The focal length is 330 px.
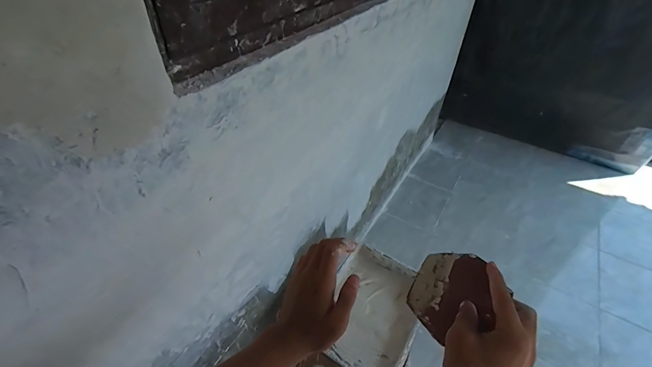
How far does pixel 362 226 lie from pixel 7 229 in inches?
54.67

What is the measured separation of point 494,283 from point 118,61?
0.473 metres

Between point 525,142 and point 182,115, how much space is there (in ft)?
7.920

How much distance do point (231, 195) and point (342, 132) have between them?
442 mm

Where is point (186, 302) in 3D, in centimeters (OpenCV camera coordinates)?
(-28.0, 24.0, 66.5)

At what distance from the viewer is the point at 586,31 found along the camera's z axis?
5.604ft

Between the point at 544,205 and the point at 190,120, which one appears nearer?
the point at 190,120

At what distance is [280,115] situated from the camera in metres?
0.666

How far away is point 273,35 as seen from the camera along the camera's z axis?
605 mm

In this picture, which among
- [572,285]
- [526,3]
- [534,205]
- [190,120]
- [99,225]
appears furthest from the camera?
[534,205]

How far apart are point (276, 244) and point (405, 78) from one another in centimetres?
83.3

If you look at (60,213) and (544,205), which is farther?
(544,205)

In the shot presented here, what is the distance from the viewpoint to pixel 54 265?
0.391m

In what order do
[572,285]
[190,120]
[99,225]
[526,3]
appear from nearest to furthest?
[99,225], [190,120], [572,285], [526,3]

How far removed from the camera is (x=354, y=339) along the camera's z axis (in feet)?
2.995

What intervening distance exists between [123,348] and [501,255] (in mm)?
1592

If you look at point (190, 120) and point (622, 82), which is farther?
point (622, 82)

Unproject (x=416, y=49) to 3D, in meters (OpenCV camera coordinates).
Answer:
(0.342, -0.506, 1.246)

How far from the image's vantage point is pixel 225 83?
510 mm

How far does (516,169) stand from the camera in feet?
7.252

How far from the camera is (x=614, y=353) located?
1327mm

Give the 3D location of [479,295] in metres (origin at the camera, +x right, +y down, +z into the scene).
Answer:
(0.164, 0.120, 0.355)

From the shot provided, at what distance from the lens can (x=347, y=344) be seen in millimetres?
902
